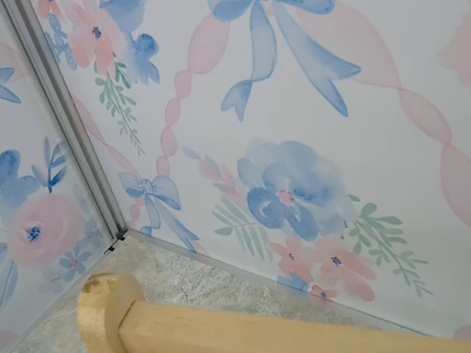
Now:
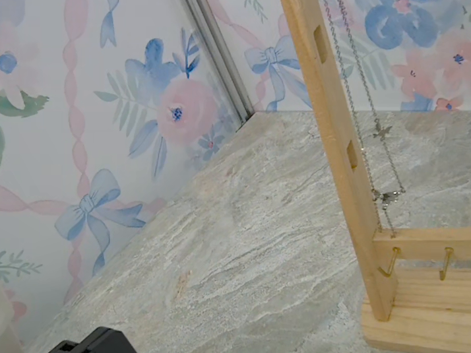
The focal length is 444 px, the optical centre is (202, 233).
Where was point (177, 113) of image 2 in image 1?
[34, 232]
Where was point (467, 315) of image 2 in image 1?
out of view
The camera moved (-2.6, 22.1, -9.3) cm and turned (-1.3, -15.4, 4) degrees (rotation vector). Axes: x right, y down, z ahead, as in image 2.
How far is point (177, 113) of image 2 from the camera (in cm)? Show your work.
In image 1: (34, 232)
Lens distortion: small, but non-square pixels can throw off triangulation
Estimated depth: about 89.8 cm
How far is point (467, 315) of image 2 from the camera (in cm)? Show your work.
In image 1: out of view, so can't triangulate
Estimated depth: about 39.2 cm
